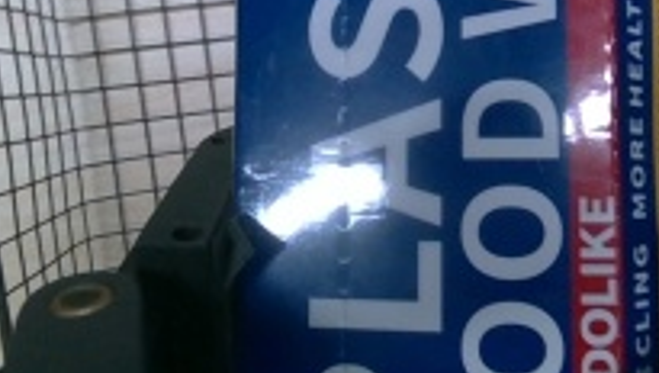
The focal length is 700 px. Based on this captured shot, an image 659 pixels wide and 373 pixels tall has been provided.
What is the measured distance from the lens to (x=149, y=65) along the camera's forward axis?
25.8 cm

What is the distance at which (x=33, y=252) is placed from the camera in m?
0.269

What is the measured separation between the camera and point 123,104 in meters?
0.260

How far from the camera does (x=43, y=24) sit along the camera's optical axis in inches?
9.99

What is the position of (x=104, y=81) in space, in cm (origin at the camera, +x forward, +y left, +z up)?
(25.9, 8.2, 3.9)

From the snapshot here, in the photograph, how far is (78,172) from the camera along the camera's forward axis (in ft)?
0.867

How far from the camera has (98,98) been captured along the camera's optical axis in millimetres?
260

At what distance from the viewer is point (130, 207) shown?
26.7 centimetres

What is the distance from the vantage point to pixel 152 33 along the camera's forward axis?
25.6 centimetres

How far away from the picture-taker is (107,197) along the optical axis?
0.266 m
